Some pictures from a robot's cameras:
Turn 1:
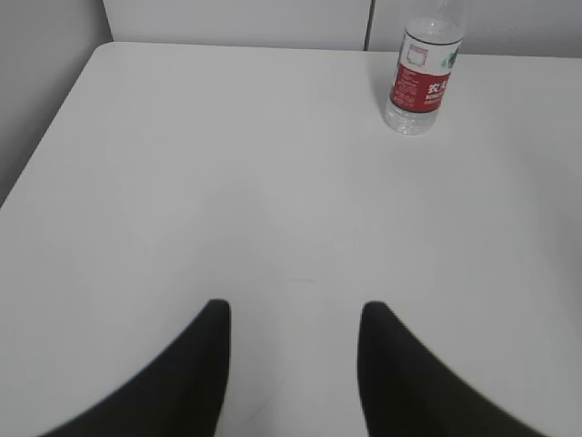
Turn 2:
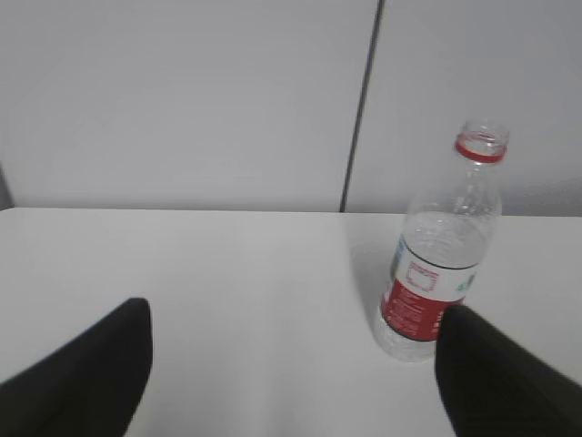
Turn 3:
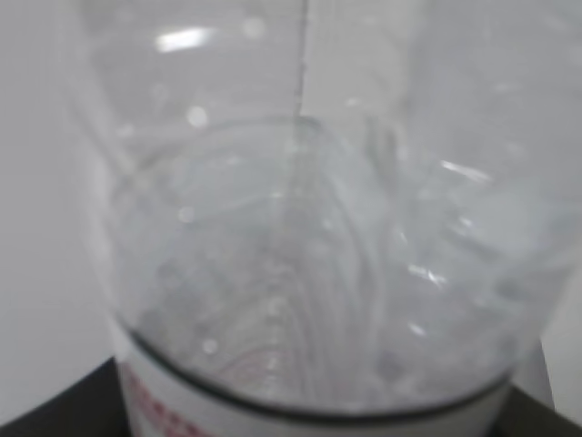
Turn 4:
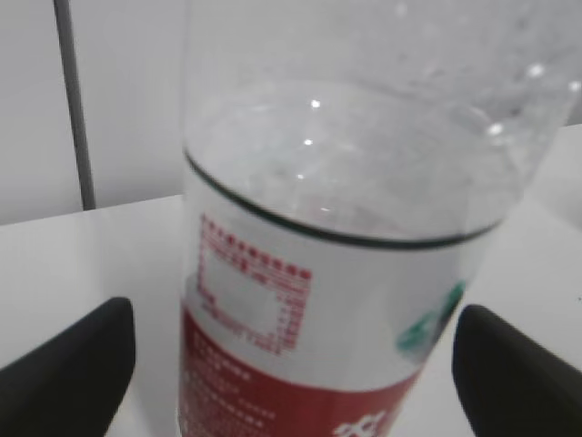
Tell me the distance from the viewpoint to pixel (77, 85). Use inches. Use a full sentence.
Pixel (77, 85) has a depth from the camera of 10.2 inches.
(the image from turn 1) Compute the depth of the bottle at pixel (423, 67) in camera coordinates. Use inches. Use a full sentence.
The camera is separated from the bottle at pixel (423, 67) by 18.5 inches.
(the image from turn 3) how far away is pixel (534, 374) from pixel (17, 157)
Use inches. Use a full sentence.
The straight-line distance between pixel (17, 157) and pixel (534, 374) is 11.0 inches.
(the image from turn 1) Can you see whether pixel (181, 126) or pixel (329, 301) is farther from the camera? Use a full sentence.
Comparing how far pixel (181, 126) and pixel (329, 301) are from the camera, the farther is pixel (181, 126).
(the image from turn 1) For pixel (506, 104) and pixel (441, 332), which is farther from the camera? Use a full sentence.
Of pixel (506, 104) and pixel (441, 332), the more remote from the camera is pixel (506, 104).
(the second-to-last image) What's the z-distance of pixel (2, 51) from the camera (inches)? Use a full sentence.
The distance between the lens and pixel (2, 51) is 10.3 inches.
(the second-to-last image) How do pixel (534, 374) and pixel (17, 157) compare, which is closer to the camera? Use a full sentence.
Measured from the camera, the closer of pixel (534, 374) and pixel (17, 157) is pixel (534, 374).
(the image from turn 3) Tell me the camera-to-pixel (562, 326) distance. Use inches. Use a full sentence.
The depth of pixel (562, 326) is 7.4 inches.
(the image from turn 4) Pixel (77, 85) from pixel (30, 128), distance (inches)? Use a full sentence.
The 3D distance between pixel (77, 85) and pixel (30, 128) comes to 1.5 inches.
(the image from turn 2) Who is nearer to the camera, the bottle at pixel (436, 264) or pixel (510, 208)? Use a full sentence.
Comparing the bottle at pixel (436, 264) with pixel (510, 208), the nearer to the camera is the bottle at pixel (436, 264).
